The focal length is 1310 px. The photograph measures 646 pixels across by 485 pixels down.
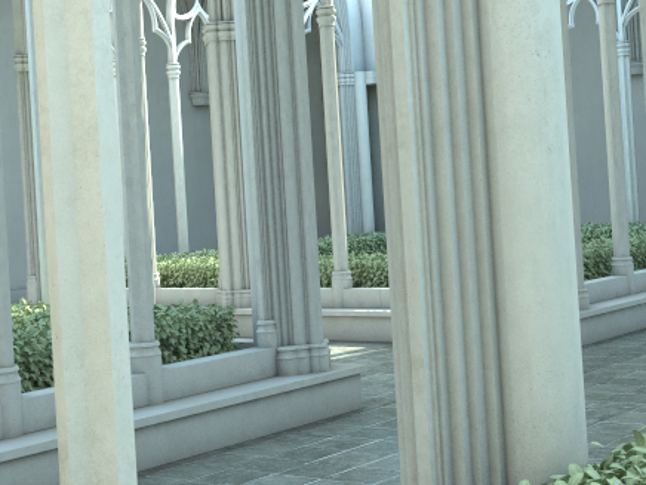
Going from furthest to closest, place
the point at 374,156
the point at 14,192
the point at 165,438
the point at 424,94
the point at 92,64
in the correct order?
the point at 374,156 > the point at 14,192 > the point at 165,438 > the point at 424,94 > the point at 92,64

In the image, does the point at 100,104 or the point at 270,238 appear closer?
the point at 100,104

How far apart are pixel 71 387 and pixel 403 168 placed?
148 cm

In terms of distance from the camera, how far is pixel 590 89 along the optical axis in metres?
27.7

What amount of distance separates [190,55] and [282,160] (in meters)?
18.1

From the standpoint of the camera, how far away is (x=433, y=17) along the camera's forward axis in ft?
13.2

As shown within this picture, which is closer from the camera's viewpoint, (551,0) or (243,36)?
(551,0)

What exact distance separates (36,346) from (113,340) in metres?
6.42

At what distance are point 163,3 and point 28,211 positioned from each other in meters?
9.45

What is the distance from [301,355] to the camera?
1055 centimetres

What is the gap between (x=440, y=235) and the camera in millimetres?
4058

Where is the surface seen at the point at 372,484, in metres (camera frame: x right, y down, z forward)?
(0.30, 1.47, 8.13)

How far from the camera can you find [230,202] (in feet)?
55.8

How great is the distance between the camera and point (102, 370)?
294cm

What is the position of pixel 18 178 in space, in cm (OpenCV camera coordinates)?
(-569, -119, 2444)

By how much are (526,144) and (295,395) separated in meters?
6.43

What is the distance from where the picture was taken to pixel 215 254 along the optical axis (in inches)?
829

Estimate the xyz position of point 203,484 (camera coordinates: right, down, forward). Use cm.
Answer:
(-76, 152, 840)

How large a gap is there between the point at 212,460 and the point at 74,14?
6.54m

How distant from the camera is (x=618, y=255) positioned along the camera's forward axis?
15674mm

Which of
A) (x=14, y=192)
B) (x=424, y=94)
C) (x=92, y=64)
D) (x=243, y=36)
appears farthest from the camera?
(x=14, y=192)

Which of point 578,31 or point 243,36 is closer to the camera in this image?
point 243,36

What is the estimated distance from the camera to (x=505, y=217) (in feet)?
13.3
